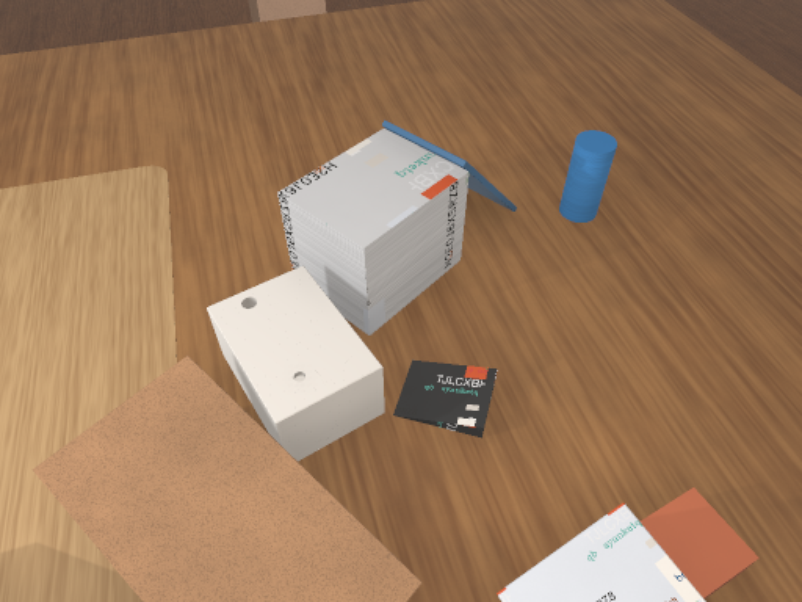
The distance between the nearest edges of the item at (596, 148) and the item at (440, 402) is 0.171 metres.
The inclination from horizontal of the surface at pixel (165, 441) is 11°.
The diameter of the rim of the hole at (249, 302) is 0.009 metres.
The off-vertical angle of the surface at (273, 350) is 90°.
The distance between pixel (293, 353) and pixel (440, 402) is 0.094 metres.
